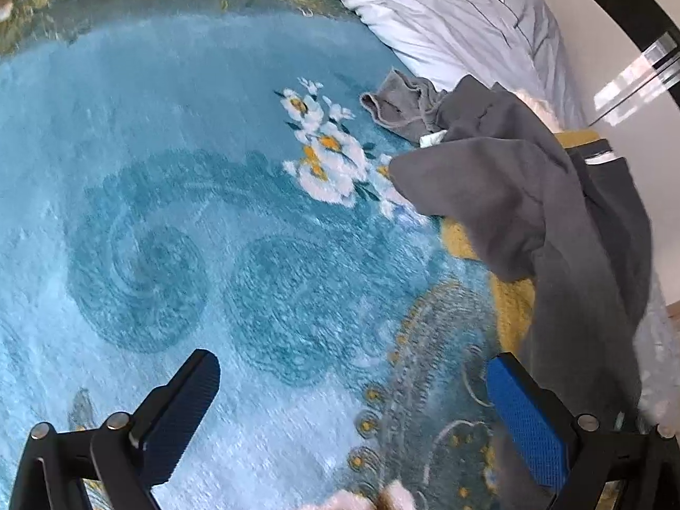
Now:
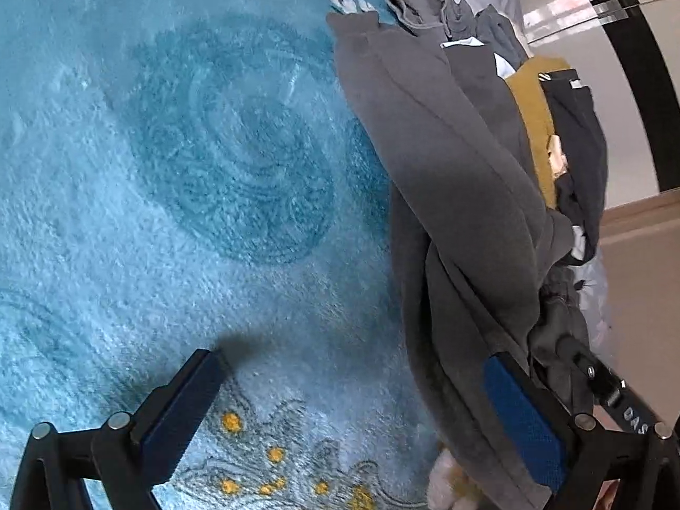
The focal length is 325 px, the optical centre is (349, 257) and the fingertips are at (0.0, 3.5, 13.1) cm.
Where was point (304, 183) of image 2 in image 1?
[177, 297]
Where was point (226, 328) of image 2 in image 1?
[92, 378]
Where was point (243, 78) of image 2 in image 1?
[155, 212]
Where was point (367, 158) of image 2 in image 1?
[257, 276]
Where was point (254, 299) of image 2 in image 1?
[113, 368]
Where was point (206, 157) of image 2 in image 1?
[106, 273]
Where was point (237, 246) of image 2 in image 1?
[110, 333]
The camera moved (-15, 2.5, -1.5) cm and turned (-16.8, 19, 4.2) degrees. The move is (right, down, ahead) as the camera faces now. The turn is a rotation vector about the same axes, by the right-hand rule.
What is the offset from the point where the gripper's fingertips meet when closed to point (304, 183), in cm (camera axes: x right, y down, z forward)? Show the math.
In image 1: (177, 297)
Lens distortion: too large to triangulate
Depth by eye ≈ 16.3 cm
Right of the camera = (x - centre x) · depth / focal length = (304 - 349) · 16.3 / 325 = -2.3 cm
Down from the camera = (y - centre y) · depth / focal length = (183 - 257) · 16.3 / 325 = -3.7 cm
From the fingertips = (right, down, depth) - fingertips = (-2.3, -3.7, 16.3) - (0.0, 3.5, 13.1) = (-2.3, -7.2, 3.2) cm
Is that point where the fingertips would close? no
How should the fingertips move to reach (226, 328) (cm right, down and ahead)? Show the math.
In image 1: (92, 378)
Lens distortion: too large to triangulate
Depth by eye ≈ 11.8 cm
Right of the camera ≈ -4.8 cm
Down from the camera ≈ 2.8 cm
From the fingertips = (right, down, depth) - fingertips = (-4.8, 2.8, 11.8) - (0.0, 3.5, 13.1) = (-4.8, -0.7, -1.3) cm
Is that point where the fingertips would close? maybe
